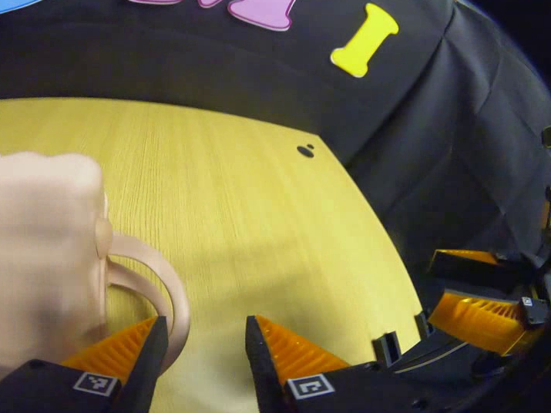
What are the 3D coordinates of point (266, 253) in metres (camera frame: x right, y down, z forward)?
(-0.011, 0.071, 0.328)

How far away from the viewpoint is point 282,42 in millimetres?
435

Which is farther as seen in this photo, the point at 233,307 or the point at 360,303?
the point at 360,303

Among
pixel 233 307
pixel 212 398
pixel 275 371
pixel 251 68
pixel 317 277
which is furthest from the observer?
pixel 251 68

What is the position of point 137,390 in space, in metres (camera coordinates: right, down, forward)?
(-0.041, 0.073, 0.053)

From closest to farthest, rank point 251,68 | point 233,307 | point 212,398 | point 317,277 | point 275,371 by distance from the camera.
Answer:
point 275,371, point 212,398, point 233,307, point 317,277, point 251,68

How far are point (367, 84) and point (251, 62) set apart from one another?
0.347m

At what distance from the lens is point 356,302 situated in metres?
0.344

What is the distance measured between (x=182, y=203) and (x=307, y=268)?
20.2cm

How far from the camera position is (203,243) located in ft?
0.952

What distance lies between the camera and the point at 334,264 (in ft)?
1.241

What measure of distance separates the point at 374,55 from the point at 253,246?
2.098ft

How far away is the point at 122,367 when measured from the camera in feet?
0.214

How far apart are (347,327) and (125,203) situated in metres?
0.357

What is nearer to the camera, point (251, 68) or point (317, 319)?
point (317, 319)

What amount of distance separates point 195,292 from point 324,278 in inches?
7.43

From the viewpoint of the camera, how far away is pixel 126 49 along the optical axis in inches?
12.87

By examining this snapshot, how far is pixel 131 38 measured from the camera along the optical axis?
12.12 inches

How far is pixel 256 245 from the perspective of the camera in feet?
1.083

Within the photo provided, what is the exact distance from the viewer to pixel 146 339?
95mm

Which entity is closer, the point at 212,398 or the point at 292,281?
the point at 212,398

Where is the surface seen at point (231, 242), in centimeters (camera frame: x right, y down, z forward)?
(-5.5, 5.2, 31.4)

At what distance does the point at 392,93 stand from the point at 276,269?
0.709m
